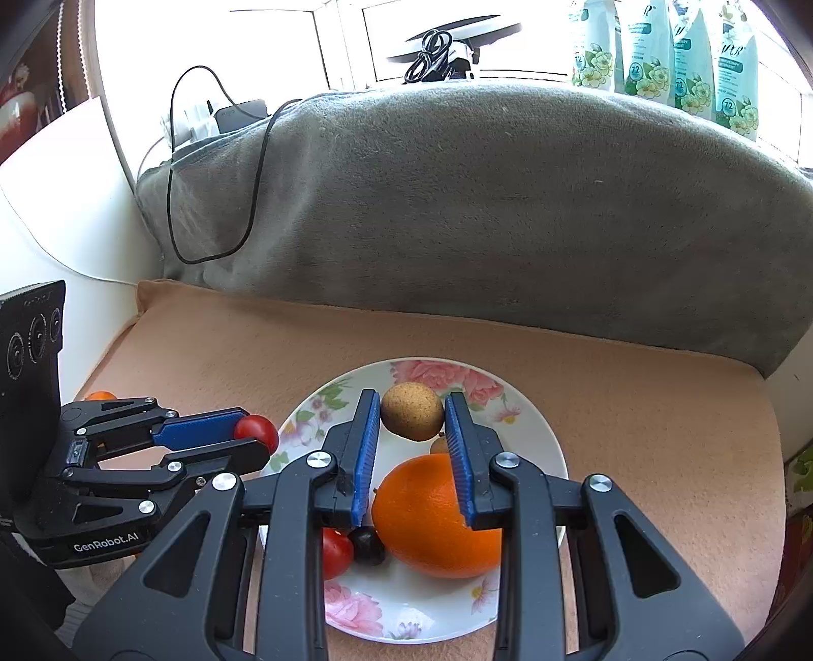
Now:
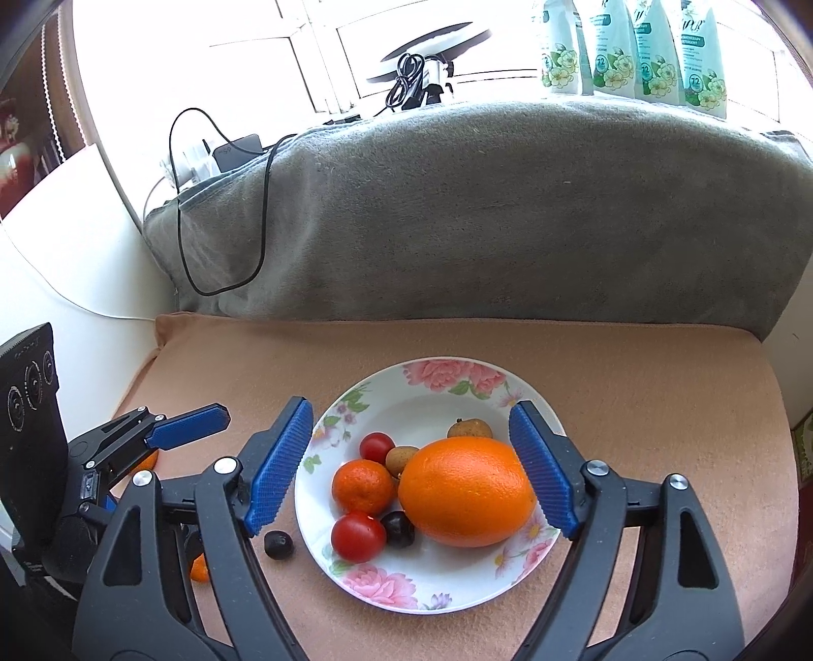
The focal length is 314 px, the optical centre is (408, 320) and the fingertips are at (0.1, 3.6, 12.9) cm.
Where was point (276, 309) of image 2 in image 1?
[260, 286]
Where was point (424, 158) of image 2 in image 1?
[441, 133]
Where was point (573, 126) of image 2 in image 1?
[613, 122]
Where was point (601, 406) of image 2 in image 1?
[601, 430]
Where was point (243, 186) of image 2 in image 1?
[240, 149]
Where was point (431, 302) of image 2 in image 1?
[430, 295]
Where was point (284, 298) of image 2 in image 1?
[269, 274]
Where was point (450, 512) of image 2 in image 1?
[429, 541]
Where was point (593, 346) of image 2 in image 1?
[598, 364]
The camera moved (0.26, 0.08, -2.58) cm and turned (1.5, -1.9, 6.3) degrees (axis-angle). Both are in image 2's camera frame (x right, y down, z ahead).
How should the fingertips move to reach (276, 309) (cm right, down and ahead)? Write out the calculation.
Match in image 1: (260, 286)
Lens distortion: small
With the camera's turn undone = (260, 286) rotated by (-1.5, 1.9, -6.3) degrees = (270, 310)
Parallax in x = 270 − 276 = -6 px, too small to triangulate
Depth by eye ≈ 32.1 cm
Right of the camera ≈ -14.4 cm
Down from the camera ≈ -1.2 cm
Offset = (right, down, depth) − fingertips = (-14.4, -1.2, 32.1) − (0.1, 3.6, 12.9) = (-14.5, -4.8, 19.2) cm
Between the fingers? no
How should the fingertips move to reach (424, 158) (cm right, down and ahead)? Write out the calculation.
Match in image 1: (441, 133)
Lens distortion: too large to triangulate
Depth by eye ≈ 17.8 cm
Right of the camera ≈ 1.0 cm
Down from the camera ≈ -10.2 cm
Offset = (right, down, depth) − fingertips = (1.0, -10.2, 17.8) − (0.1, 3.6, 12.9) = (0.9, -13.8, 4.9) cm
Between the fingers? no
